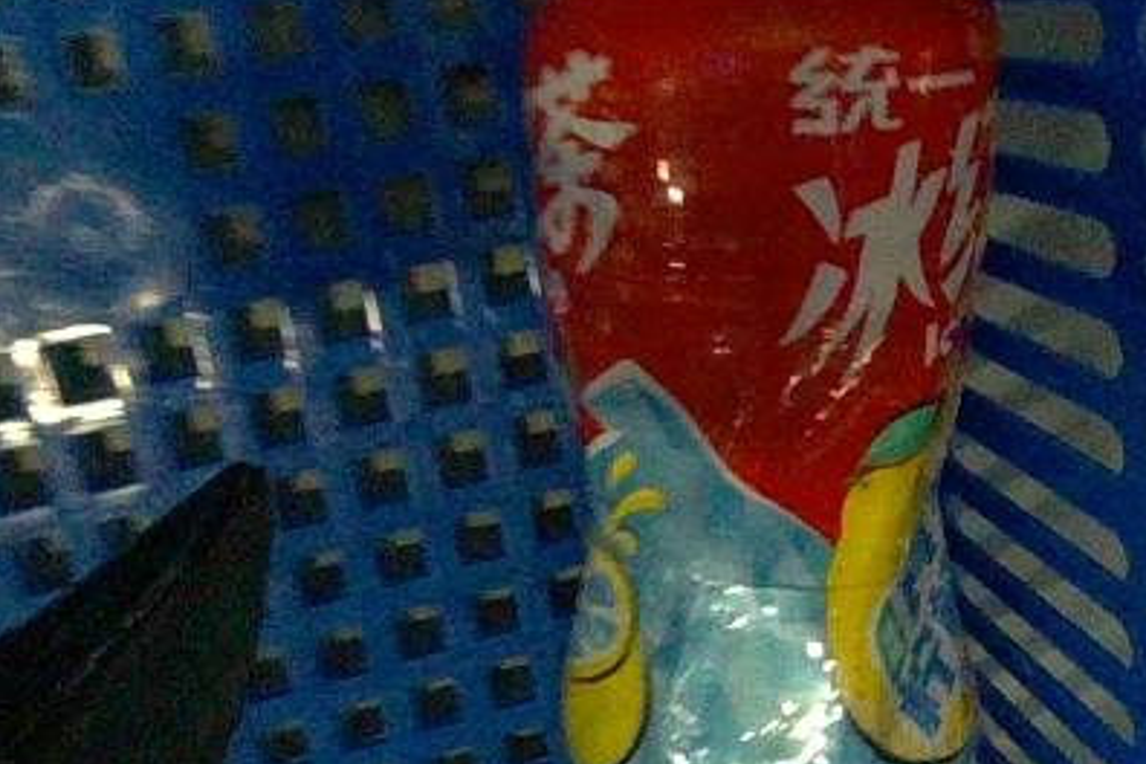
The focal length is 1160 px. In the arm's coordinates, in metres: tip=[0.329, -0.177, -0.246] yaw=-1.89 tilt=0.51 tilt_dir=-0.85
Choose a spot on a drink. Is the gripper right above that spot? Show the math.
Drink: pixel (762, 267)
Where the gripper would land: (593, 387)
Offset right in the picture ≈ 0.016 m
Offset up in the picture ≈ 0.017 m
Picture right, in the arm's axes = (cos(yaw), sin(yaw)) = (cos(-1.89), sin(-1.89)) = (-0.314, -0.949)
Picture up, in the arm's axes = (-sin(yaw), cos(yaw)) = (0.949, -0.314)
Move = offset right × picture right + offset up × picture up = 0.016 × (-0.314, -0.949) + 0.017 × (0.949, -0.314) = (0.011, -0.021) m
Target = tip + move = (0.329, -0.177) + (0.011, -0.021) = (0.340, -0.198) m
Distance to move = √(0.011² + (-0.021)²) = 0.024 m
Lined up (within 0.02 m)? 0.024 ≥ 0.02, so no
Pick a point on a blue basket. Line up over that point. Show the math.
Blue basket: pixel (59, 122)
Where the gripper would land: (593, 387)
Offset right in the picture ≈ -0.070 m
Offset up in the picture ≈ 0.033 m
Picture right, in the arm's axes = (cos(yaw), sin(yaw)) = (cos(-1.89), sin(-1.89)) = (-0.314, -0.949)
Picture up, in the arm's axes = (-sin(yaw), cos(yaw)) = (0.949, -0.314)
Move = offset right × picture right + offset up × picture up = -0.070 × (-0.314, -0.949) + 0.033 × (0.949, -0.314) = (0.053, 0.056) m
Target = tip + move = (0.329, -0.177) + (0.053, 0.056) = (0.382, -0.121) m
Distance to move = √(0.053² + 0.056²) = 0.077 m
Lined up before moving (within 0.02 m)? 0.077 ≥ 0.02, so no
